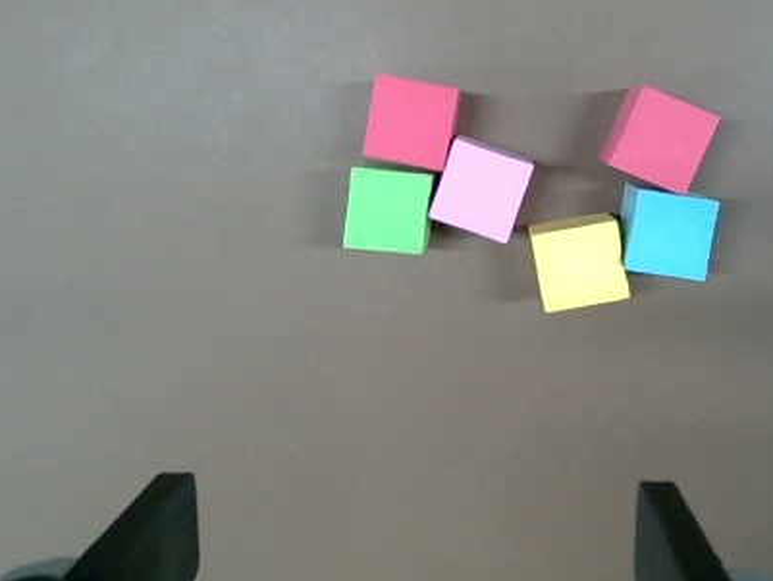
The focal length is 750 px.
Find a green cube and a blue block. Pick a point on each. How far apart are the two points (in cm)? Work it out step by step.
Green cube: pixel (388, 199), depth ≈ 54.5 cm
Blue block: pixel (671, 228), depth ≈ 53.6 cm
Gap across the image ≈ 20.5 cm
Depth gap = 54.5 − 53.6 = 0.9 cm
Distance = √(gap across the image² + depth gap²) = √(20.5² + 0.9²) = 20.5 cm
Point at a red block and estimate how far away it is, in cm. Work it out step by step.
Location: (413, 112)
Opposite edges: (371, 115), (453, 130)
Apparent size = √((453 − 371)² + (130 − 115)²) = 83 px
Real size ≈ 6.0 cm
Distance from the camera = focal length × real size / apparent size = 750 × 6.0 / 83 = 54.2 cm
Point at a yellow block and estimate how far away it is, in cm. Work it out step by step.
Location: (577, 251)
Opposite edges: (572, 219), (587, 305)
Apparent size = √((587 − 572)² + (305 − 219)²) = 87 px
Real size ≈ 6.4 cm
Distance from the camera = focal length × real size / apparent size = 750 × 6.4 / 87 = 55.2 cm
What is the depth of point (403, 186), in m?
0.54
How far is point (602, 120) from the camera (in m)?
0.59
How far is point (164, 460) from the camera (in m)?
0.65
